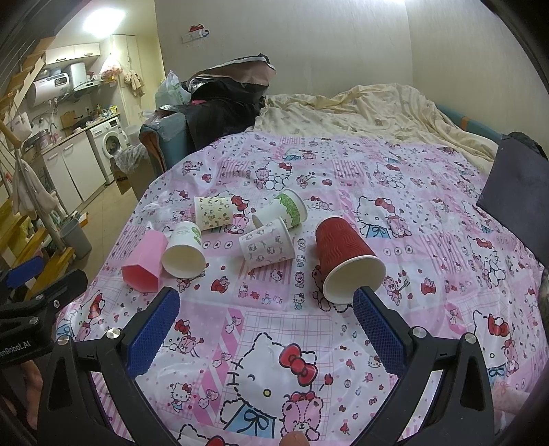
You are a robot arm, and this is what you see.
### To swap the green-banded cup at column 281, row 209 and the white paper cup at column 183, row 250, which way should someone at the camera slide the green-banded cup at column 281, row 209, right or left?
Left.

### If the robot shifts sideways to the camera's right, does it go toward or away from the pink faceted cup at column 143, row 260?
Away from.

### In a Ken Burns effect going from the white paper cup at column 183, row 250 to the red ribbed cup at column 346, row 254, does the view drift right or left?
Right.

### If this photo were printed as a transparency, would the pink faceted cup at column 143, row 260 appear on the left or right when viewed face-up?
Left.

